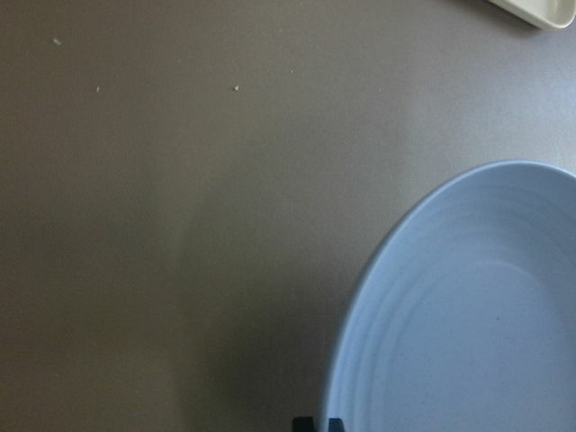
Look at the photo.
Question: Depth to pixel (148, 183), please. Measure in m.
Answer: About 0.195 m.

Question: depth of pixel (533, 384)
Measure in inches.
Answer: About 8.5 in.

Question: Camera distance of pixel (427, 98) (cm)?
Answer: About 27.5 cm.

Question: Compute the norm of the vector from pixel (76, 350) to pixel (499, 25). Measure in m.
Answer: About 0.348 m.

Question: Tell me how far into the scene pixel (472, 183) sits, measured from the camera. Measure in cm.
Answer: About 19.0 cm.

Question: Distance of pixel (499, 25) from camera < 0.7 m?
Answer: Yes.

